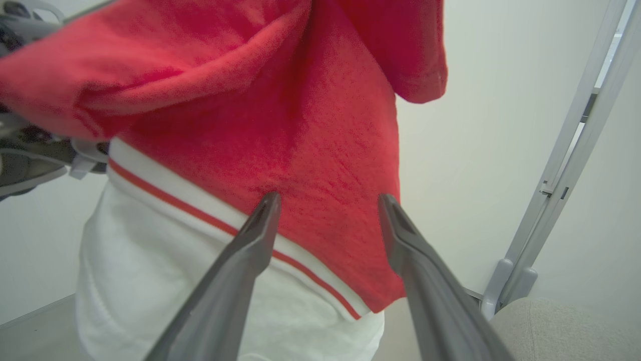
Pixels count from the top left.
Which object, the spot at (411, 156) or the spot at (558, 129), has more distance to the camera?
In terms of distance to the camera, between the spot at (411, 156) and the spot at (558, 129) the larger belongs to the spot at (411, 156).

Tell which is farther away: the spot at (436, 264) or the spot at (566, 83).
Between the spot at (436, 264) and the spot at (566, 83), the one lying at greater depth is the spot at (566, 83).

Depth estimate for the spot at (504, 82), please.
Relative to the camera, the spot at (504, 82) sits at a depth of 65.4 centimetres.

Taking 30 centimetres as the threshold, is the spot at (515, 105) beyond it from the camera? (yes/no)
Yes

